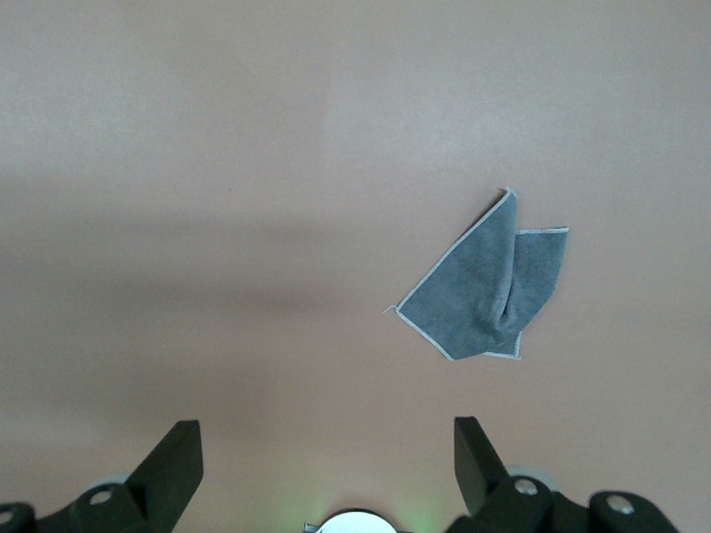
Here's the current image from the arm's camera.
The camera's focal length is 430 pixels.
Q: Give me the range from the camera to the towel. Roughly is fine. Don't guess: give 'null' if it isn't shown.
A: 615mm.
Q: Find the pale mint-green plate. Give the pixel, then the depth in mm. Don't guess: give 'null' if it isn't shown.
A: null
